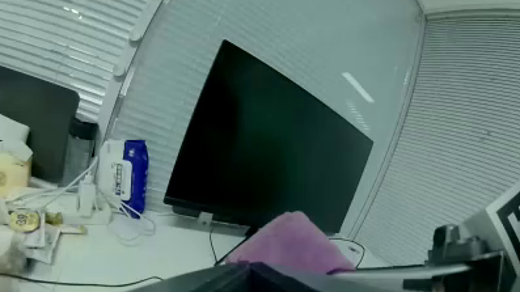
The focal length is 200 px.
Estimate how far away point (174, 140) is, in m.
0.520
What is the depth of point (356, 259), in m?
0.804
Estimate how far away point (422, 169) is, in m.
0.882
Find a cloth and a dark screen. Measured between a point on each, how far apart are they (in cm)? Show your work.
Cloth: pixel (291, 240), depth ≈ 15.5 cm
Dark screen: pixel (271, 144), depth ≈ 47.0 cm
Gap in the image plane ≈ 12.0 cm
Depth gap = 47.0 − 15.5 = 31.5 cm
Total distance = √(gap in the image plane² + depth gap²) = √(12.0² + 31.5²) = 33.7 cm
